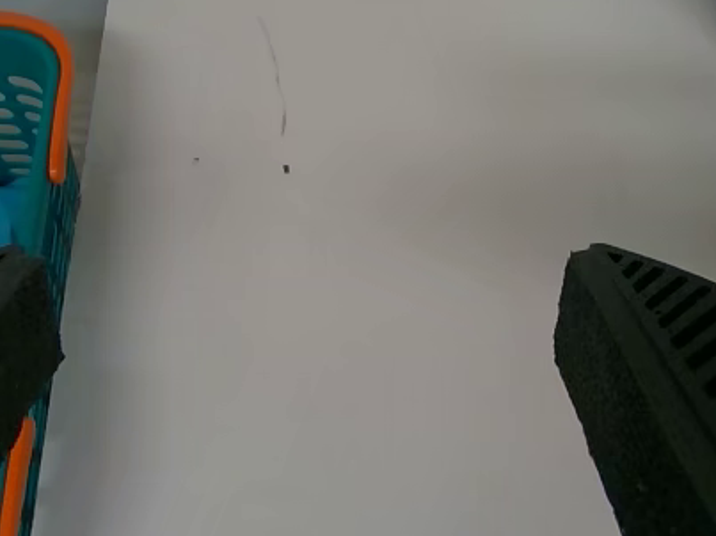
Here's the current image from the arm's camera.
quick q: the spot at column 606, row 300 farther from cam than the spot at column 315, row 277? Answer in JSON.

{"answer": false}

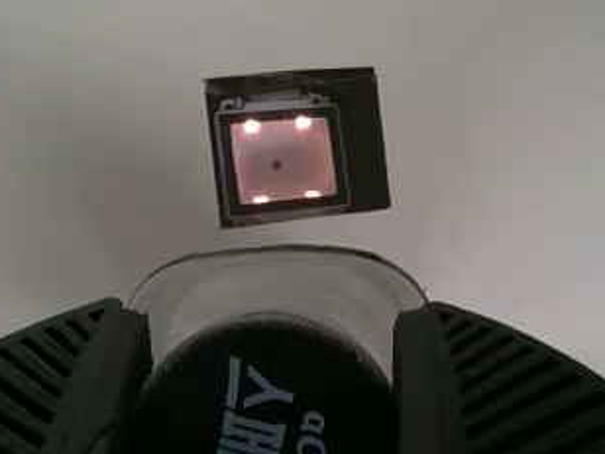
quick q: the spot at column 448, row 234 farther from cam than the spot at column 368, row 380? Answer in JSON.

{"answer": true}

